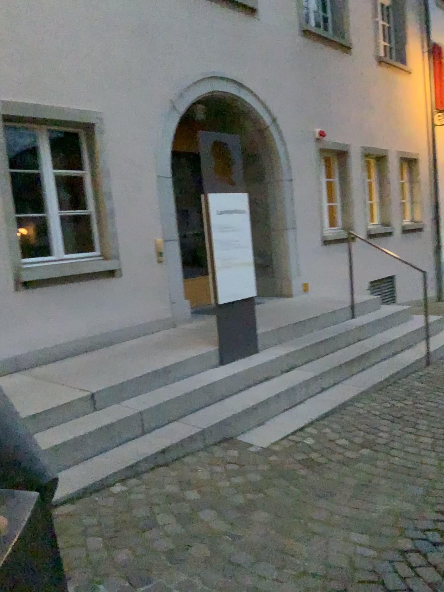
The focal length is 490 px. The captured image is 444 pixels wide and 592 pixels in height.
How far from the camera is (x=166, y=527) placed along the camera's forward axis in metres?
2.40

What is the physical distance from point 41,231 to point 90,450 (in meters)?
2.35

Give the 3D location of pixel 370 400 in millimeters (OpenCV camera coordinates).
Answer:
(1274, 945, 4211)

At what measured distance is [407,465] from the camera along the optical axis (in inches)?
121

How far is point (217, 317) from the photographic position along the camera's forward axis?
4.33 meters

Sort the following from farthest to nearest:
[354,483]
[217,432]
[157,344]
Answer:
[157,344]
[217,432]
[354,483]

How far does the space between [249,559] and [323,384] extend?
2.43 metres

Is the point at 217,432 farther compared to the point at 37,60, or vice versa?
the point at 37,60

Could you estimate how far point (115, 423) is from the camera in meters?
3.30

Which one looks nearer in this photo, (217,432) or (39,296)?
(217,432)

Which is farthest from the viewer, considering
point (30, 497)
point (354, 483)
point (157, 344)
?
point (157, 344)

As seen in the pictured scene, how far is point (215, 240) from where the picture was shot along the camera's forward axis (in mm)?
4230

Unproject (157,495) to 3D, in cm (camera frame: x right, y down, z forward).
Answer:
(-35, 113, 270)

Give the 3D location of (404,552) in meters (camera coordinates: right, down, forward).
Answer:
(0.83, 1.18, 2.21)

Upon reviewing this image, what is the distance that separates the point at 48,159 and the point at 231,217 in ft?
6.03

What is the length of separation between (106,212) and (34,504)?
13.4 ft

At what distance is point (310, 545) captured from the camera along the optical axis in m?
2.27

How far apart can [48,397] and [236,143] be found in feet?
8.76

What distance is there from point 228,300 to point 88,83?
98.0 inches

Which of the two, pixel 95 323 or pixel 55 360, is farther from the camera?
pixel 95 323

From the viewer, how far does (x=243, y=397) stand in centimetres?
390

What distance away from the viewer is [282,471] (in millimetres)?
2998

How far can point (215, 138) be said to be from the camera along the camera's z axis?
425 cm
